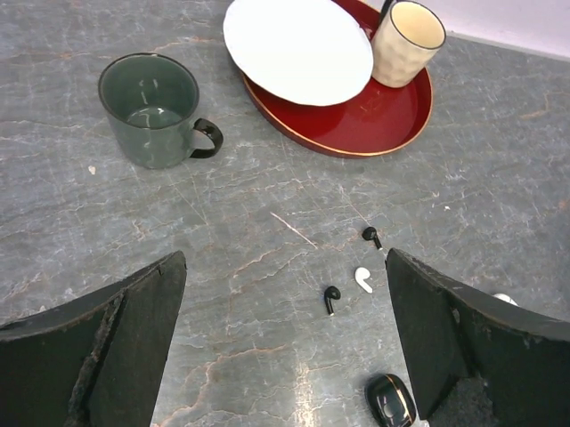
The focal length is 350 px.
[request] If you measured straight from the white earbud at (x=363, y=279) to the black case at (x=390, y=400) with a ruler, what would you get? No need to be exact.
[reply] 5 inches
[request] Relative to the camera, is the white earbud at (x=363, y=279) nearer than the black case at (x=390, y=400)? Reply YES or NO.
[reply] NO
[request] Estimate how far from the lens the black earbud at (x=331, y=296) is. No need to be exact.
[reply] 15 inches
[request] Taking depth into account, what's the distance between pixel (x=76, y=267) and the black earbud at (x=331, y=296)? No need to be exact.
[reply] 10 inches
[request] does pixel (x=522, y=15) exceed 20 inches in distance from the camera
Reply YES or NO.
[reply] YES
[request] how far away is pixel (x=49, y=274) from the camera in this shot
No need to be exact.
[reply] 13 inches
